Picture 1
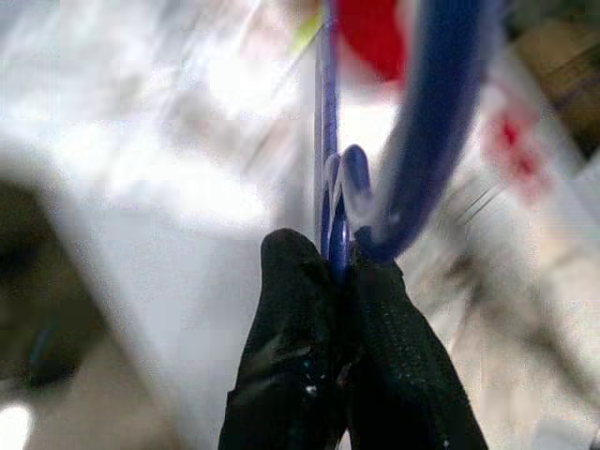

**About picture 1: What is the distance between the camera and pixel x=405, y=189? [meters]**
0.071

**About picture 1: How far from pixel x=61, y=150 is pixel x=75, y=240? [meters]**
0.064

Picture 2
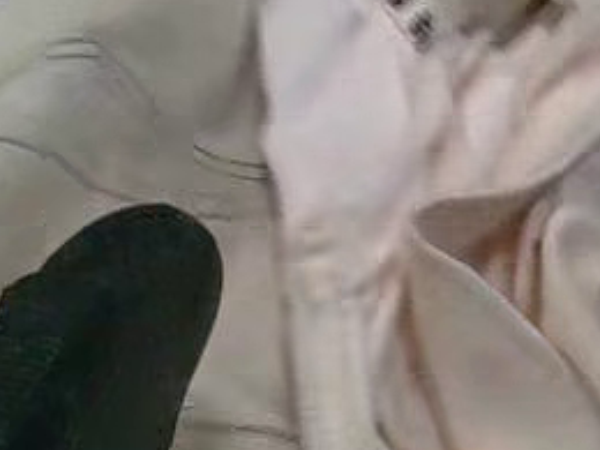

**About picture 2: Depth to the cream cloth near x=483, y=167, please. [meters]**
0.178

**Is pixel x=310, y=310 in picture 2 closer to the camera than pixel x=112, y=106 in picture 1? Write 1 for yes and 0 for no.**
1

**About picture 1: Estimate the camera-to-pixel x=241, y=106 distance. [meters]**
0.327

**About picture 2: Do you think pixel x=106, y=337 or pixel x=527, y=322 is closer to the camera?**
pixel x=106, y=337

